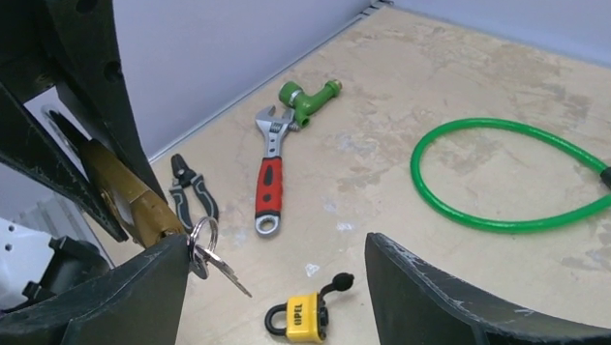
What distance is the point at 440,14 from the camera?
836 mm

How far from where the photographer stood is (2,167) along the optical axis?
1.961 ft

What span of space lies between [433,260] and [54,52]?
432 mm

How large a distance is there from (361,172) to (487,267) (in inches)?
7.85

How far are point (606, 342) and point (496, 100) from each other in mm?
650

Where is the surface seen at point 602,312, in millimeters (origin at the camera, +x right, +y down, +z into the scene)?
(283, 134, 412)

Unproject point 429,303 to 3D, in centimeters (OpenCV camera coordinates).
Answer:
(2.5, 2.7, 8.8)

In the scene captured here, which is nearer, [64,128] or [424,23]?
[64,128]

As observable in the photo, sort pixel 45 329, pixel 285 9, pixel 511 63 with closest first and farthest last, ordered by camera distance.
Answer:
pixel 45 329 → pixel 511 63 → pixel 285 9

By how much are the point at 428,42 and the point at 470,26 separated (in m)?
0.086

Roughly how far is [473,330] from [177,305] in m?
0.089

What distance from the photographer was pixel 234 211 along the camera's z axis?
1.898 feet

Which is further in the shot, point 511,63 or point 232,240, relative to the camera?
point 511,63

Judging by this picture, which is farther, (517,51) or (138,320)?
(517,51)

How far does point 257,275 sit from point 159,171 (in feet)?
0.885

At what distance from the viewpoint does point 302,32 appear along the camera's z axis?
860 millimetres

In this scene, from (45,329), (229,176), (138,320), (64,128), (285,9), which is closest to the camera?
(45,329)

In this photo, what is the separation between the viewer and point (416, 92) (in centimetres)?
67.8

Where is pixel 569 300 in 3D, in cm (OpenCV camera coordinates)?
(25.9, 12.6, 42.4)

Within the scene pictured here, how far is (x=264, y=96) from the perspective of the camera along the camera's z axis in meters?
0.745

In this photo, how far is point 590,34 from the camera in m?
0.660

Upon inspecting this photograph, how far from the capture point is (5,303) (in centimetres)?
34.9

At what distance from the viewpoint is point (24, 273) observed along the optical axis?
0.353 m
